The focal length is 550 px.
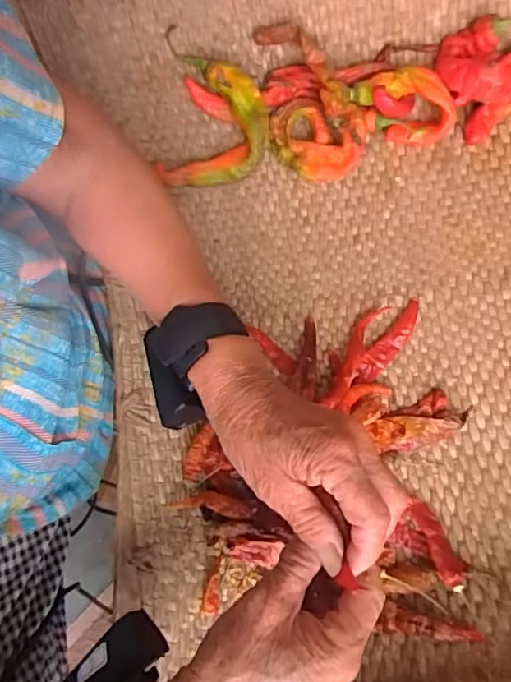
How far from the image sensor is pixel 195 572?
414 millimetres

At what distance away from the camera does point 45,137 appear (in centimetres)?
27.3

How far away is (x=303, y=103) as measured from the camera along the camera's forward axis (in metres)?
0.478

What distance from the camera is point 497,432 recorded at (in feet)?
1.442

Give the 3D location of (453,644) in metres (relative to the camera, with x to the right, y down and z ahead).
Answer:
(0.138, 0.212, 0.381)

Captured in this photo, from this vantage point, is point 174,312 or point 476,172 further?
point 476,172

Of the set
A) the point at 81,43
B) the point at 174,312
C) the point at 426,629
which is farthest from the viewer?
the point at 81,43

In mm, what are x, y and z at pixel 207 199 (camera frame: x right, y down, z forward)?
(-42, -124, 479)

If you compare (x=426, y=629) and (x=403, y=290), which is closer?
(x=426, y=629)

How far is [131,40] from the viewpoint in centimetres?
46.8

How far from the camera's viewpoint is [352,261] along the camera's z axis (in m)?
0.472

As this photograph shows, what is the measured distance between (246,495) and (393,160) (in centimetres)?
31.8

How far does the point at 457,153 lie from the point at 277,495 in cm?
35.9

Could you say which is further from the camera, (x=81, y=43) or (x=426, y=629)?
(x=81, y=43)

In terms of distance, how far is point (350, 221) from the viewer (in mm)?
479

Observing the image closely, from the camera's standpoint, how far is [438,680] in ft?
1.204

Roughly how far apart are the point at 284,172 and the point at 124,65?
0.165 meters

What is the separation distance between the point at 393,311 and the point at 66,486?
1.014 ft

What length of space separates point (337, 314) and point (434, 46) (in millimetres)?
255

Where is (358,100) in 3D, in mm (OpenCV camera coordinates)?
(88, -206, 467)

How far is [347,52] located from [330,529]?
411 mm

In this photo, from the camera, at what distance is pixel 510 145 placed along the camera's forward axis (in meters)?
0.491

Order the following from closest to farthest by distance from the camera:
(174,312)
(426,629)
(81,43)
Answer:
(174,312)
(426,629)
(81,43)
